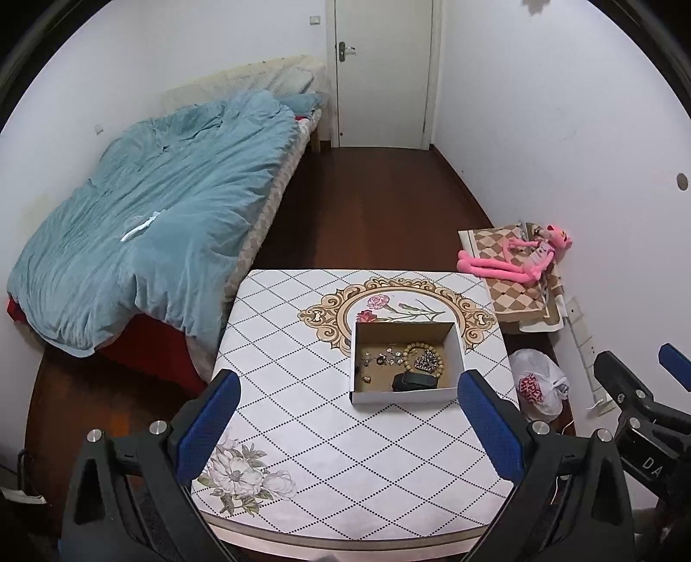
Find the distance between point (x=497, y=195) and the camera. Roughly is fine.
approximately 124 centimetres
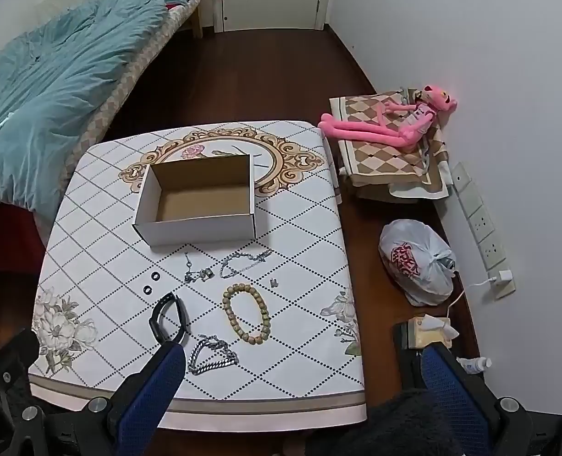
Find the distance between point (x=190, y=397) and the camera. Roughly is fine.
approximately 32 centimetres
